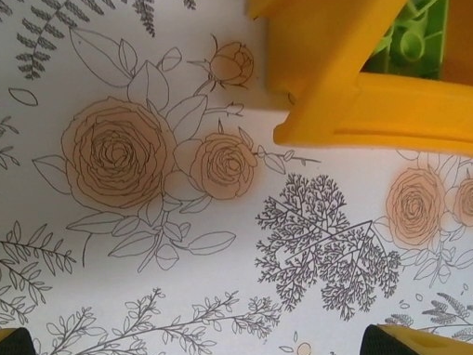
Q1. how far left-right is the lime green lego at column 411, row 50 relative to the hand
Options: right 0.09 meters | left 0.09 meters
A1. right 0.09 meters

Q2. How far must the jaws travel forward to reach the level of the lime green lego at column 411, row 50?
Options: 0.20 meters | 0.10 meters | 0.05 meters
A2. 0.10 meters

Q3. Which vertical way does the arm shift, in its camera's picture, to aim straight at the lime green lego at column 411, row 50?
Options: up | down
A3. up

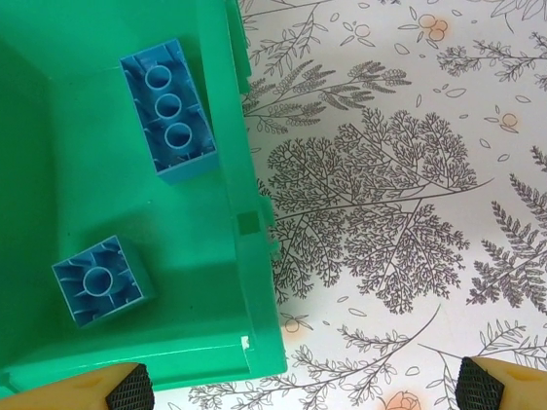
Q4. how far left-right is the green rectangular plastic bin at column 73, row 180 relative to the hand
Options: right 0.12 meters | left 0.12 meters
A4. left 0.12 meters

Q5. How far must the jaws travel forward to reach the level of the green rectangular plastic bin at column 73, row 180?
Options: 0.07 meters | 0.12 meters
A5. 0.12 meters

Q6. Which vertical way does the arm shift, in its camera's picture, to aim straight at the green rectangular plastic bin at column 73, row 180?
Options: up | down
A6. up

